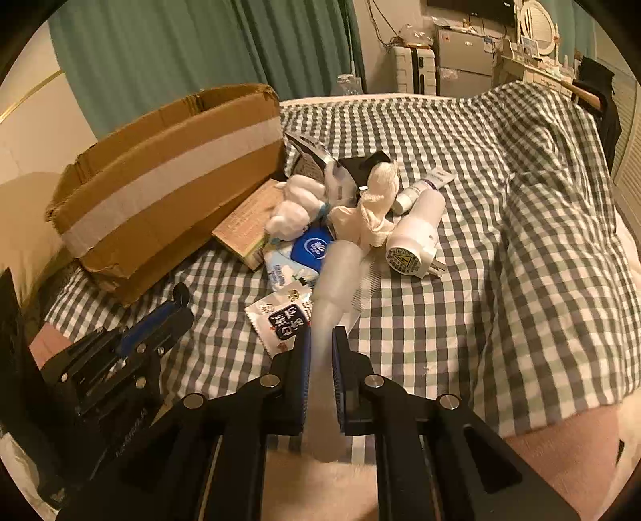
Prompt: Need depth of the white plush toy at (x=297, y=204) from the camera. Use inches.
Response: Approx. 8 in

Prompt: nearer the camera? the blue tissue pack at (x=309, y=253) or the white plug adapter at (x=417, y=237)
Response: The white plug adapter

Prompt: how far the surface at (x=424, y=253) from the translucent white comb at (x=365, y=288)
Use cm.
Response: Approx. 6 cm

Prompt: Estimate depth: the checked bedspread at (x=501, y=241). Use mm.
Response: Approx. 206 mm

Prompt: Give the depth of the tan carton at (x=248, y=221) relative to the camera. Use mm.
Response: Approx. 260 mm

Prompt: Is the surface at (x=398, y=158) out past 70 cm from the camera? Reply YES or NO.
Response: NO

